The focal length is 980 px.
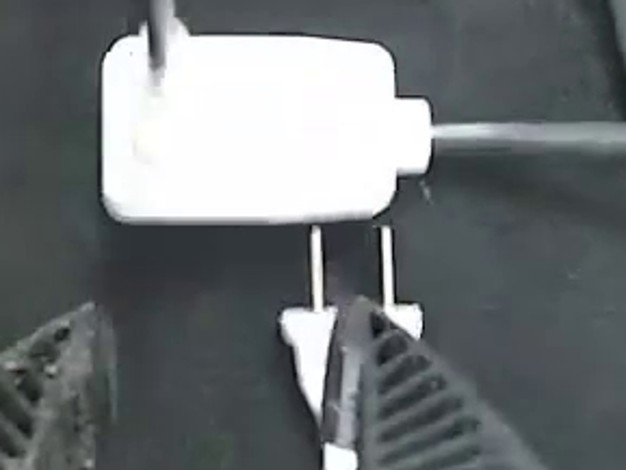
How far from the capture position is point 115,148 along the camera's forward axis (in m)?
0.16

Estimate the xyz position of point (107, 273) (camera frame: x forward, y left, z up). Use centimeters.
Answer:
(17.8, 3.8, -0.7)

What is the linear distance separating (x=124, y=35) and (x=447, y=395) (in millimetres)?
97

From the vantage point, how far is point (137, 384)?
0.18 meters

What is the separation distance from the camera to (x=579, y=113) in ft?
0.62

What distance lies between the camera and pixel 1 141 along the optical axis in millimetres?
176

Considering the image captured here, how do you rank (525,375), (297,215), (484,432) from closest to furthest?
(484,432)
(297,215)
(525,375)

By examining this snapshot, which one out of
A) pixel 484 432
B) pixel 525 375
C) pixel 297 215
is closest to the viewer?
pixel 484 432

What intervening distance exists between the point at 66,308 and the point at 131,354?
0.58 inches

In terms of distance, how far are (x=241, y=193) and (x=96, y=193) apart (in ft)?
0.10

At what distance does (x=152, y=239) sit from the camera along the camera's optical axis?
179 millimetres

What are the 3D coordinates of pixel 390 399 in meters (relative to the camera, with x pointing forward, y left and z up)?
(0.116, -0.009, -0.019)

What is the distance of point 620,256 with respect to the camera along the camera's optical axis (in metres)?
0.19

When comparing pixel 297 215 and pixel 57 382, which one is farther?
pixel 297 215

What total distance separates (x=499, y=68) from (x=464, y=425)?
9.3 cm

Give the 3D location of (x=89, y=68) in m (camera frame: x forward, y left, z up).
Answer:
(0.178, 0.041, 0.031)

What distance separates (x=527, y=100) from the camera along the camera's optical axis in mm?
188

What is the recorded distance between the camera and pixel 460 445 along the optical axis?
10.8 cm

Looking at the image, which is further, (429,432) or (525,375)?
(525,375)

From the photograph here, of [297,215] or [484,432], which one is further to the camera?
[297,215]

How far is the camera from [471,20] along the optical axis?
186 millimetres

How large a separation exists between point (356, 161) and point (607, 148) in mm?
50
